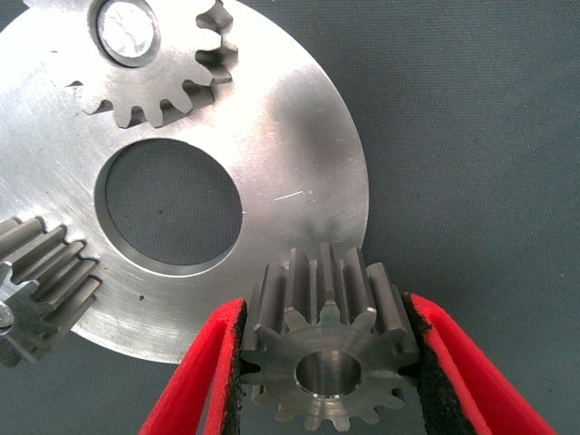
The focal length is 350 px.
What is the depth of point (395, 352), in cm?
7.8
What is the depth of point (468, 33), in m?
0.106
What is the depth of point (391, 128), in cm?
11.6
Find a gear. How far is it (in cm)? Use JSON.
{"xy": [47, 285], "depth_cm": 10.7}
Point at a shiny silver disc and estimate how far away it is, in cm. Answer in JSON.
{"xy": [278, 129], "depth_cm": 11.0}
